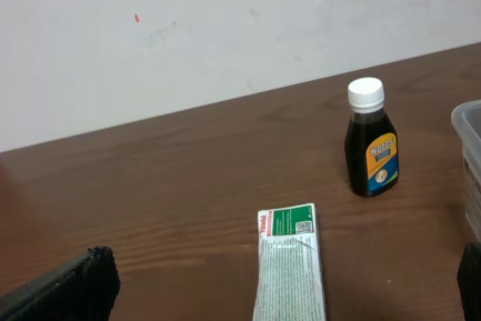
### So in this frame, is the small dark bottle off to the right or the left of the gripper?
Right.

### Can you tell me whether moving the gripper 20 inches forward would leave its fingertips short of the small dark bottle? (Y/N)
N.

